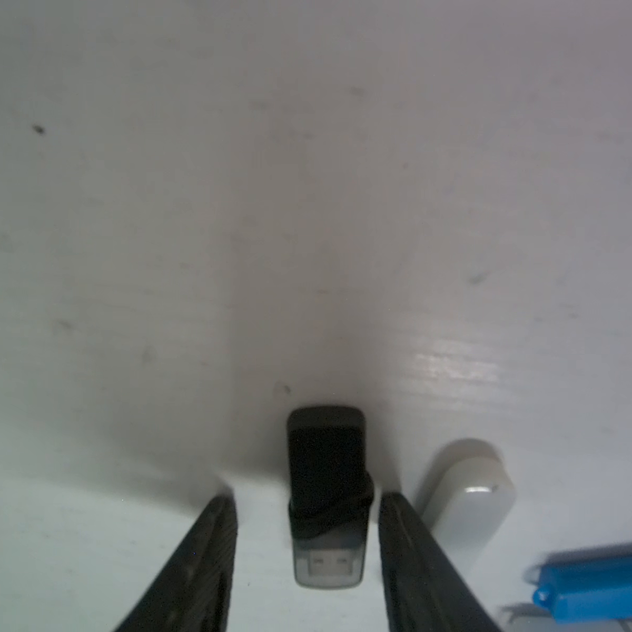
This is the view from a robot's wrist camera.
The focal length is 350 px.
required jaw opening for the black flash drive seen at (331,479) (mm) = 20
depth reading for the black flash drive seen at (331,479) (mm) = 82
